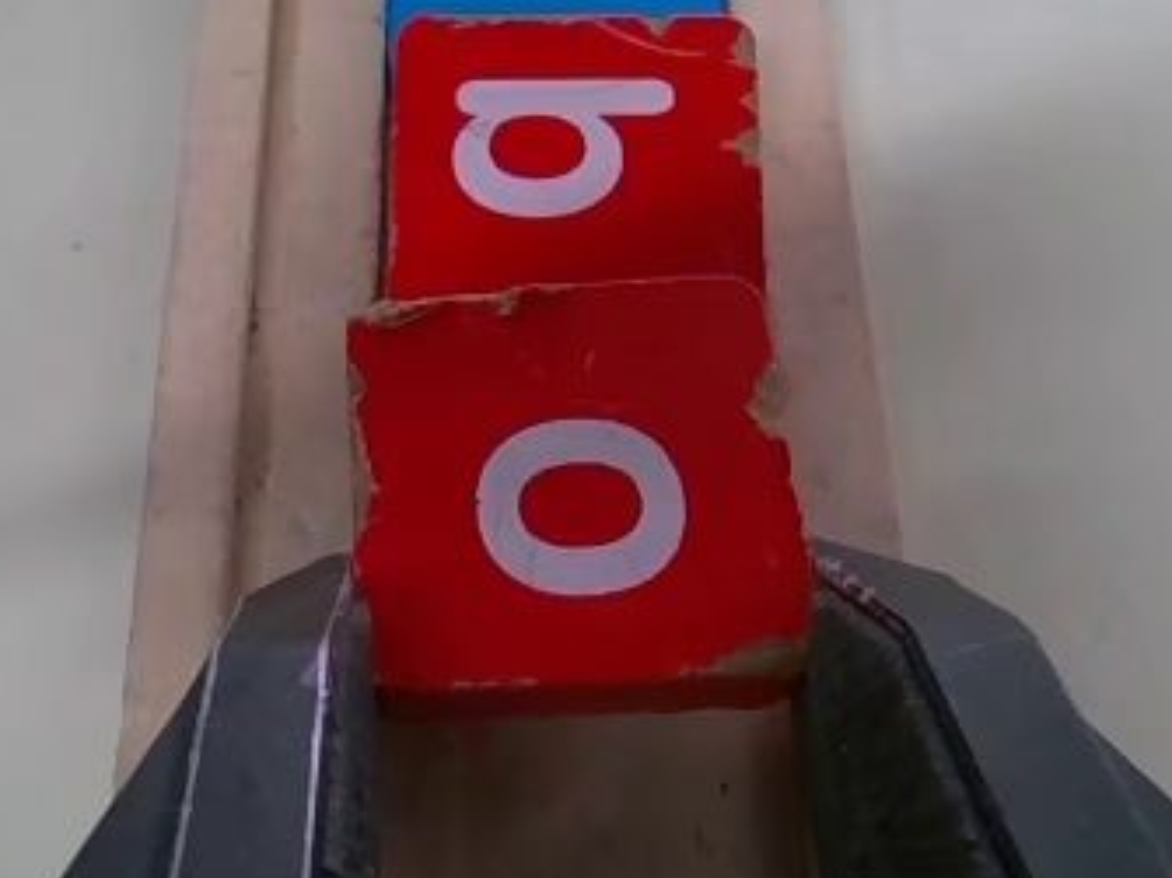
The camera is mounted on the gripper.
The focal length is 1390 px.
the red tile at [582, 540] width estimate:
29 mm.
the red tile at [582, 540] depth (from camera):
93 mm.
